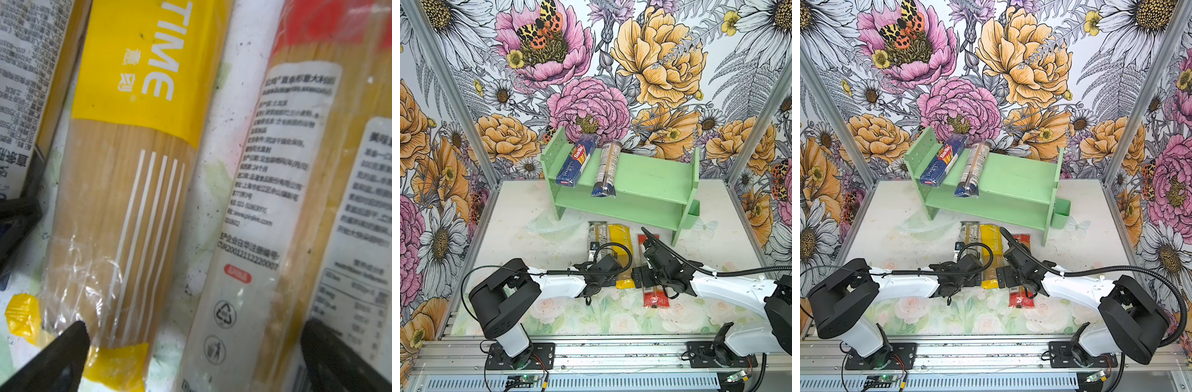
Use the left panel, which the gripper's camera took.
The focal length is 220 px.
Side of the red-ended bag at [329, 170] with respect to the end effector: left or right? Reply in plain English. -> The side of the gripper that the red-ended bag at [329, 170] is on is the right.
Side of the yellow bag at [132, 170] with respect to the end effector: left or right? Reply in plain English. -> The side of the gripper that the yellow bag at [132, 170] is on is the left.
Can you tell how far the yellow bag at [132, 170] is from the camera (metres)? Reply in plain English. -> Measured from the camera, the yellow bag at [132, 170] is 0.108 metres away.
